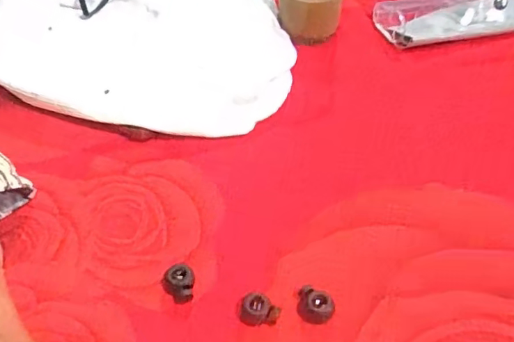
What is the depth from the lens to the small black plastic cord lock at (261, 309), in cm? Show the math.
Opposite edges: (238, 309), (280, 309)
Real span across the line of sight ≈ 2.1 cm
Span in pixels = 280 - 238 = 42 px
Focal length ≈ 510 px
Depth = focal length * real span / span in pixels = 510 * 2.1 / 42 = 25.5 cm
